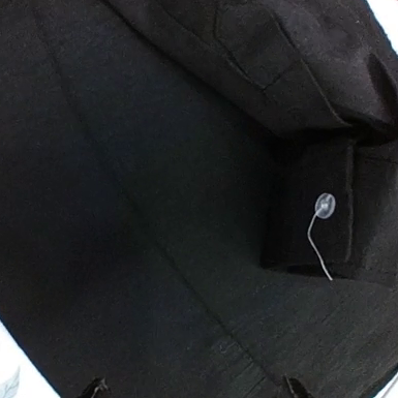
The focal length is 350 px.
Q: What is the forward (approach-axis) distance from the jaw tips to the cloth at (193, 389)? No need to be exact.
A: About 0.06 metres
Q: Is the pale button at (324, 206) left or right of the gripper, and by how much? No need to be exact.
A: Right by 0.06 metres
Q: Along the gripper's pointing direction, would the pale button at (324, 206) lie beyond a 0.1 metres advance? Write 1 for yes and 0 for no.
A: 0
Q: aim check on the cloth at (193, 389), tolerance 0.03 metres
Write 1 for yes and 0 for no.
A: 0
